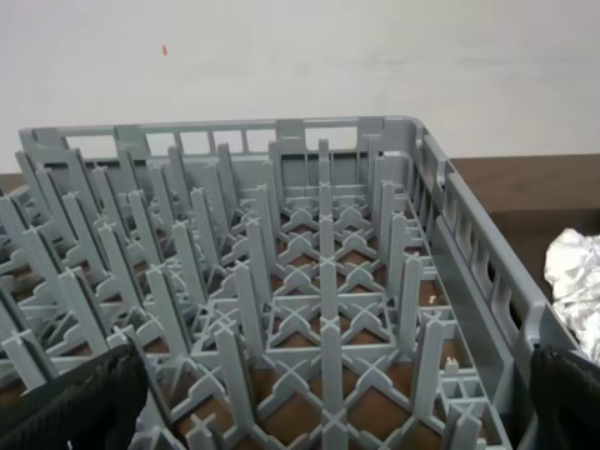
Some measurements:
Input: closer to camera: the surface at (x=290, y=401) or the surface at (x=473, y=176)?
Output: Should be the surface at (x=290, y=401).
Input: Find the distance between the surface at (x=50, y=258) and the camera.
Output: 328 mm.
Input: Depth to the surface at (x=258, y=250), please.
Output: 297 mm.
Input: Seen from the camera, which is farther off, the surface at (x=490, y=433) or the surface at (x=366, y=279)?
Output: Farther: the surface at (x=366, y=279)
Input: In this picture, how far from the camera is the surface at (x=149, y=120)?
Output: Roughly 603 mm.
